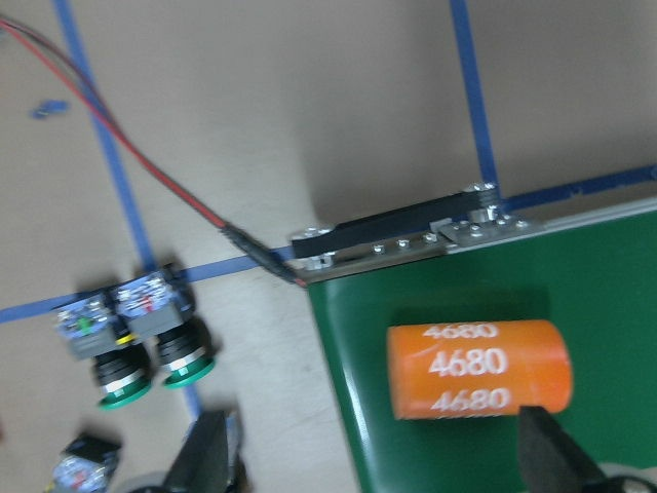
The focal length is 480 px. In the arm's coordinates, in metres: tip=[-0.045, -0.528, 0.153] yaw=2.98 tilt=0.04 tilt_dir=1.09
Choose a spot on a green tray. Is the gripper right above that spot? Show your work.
Green tray: pixel (587, 279)
Going straight down, the gripper lands at: (357, 324)
Error right in the image: about 0.123 m
Error up in the image: about 0.023 m
Image right, in the arm's axes = (cos(yaw), sin(yaw)) = (cos(2.98), sin(2.98)) = (-0.987, 0.161)
Image up, in the arm's axes = (-sin(yaw), cos(yaw)) = (-0.161, -0.987)
Move = error right * image right + error up * image up = 0.123 * (-0.987, 0.161) + 0.023 * (-0.161, -0.987) = (-0.125, -0.003) m
New position = tip + move = (-0.045, -0.528) + (-0.125, -0.003) = (-0.170, -0.531) m
Length of the move = sqrt((-0.125)^2 + (-0.003)^2) = 0.125 m
Lined up (within 0.02 m)? 0.125 >= 0.02, so no
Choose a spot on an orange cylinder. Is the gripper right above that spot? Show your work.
Orange cylinder: pixel (477, 369)
Going straight down, the gripper lands at: (357, 324)
Error right in the image: about 0.058 m
Error up in the image: about -0.016 m
Image right, in the arm's axes = (cos(yaw), sin(yaw)) = (cos(2.98), sin(2.98)) = (-0.987, 0.161)
Image up, in the arm's axes = (-sin(yaw), cos(yaw)) = (-0.161, -0.987)
Move = error right * image right + error up * image up = 0.058 * (-0.987, 0.161) + (-0.016) * (-0.161, -0.987) = (-0.055, 0.025) m
New position = tip + move = (-0.045, -0.528) + (-0.055, 0.025) = (-0.100, -0.503) m
Length of the move = sqrt((-0.055)^2 + 0.025^2) = 0.060 m
Lined up (within 0.02 m)? 0.060 >= 0.02, so no
